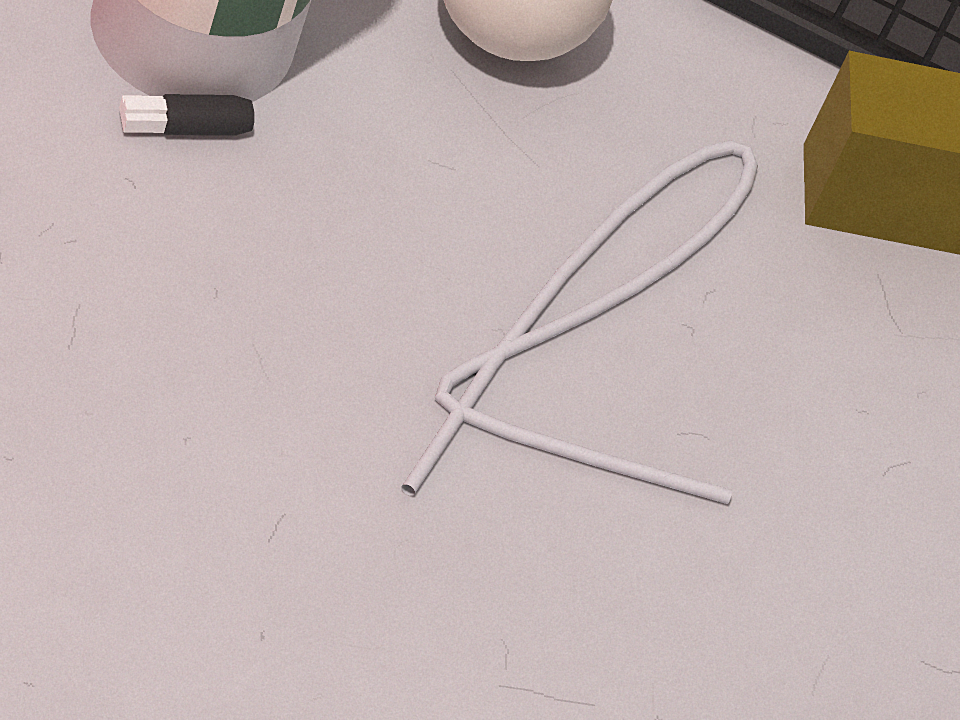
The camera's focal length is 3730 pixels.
Estimate the camera's range to the plug at [187, 114].
Estimated at 1.33 m.
What's the z-distance of the point at [64, 446] from the camera?
It's 1.24 m away.
Report the depth value at the point at [598, 587].
Maybe 1.26 m.
Give me the direct distance from the plug at [187, 114] to the point at [353, 463].
Estimated: 0.15 m.
Measure the point at [26, 394] to the point at [217, 46], straight line.
Roughly 0.15 m in a straight line.
distance from camera to the point at [835, 123]?
I'd estimate 1.37 m.
what depth is the point at [217, 46] at
1.32 m, roughly.
camera to the point at [26, 394] distance pls
Close to 1.25 m.
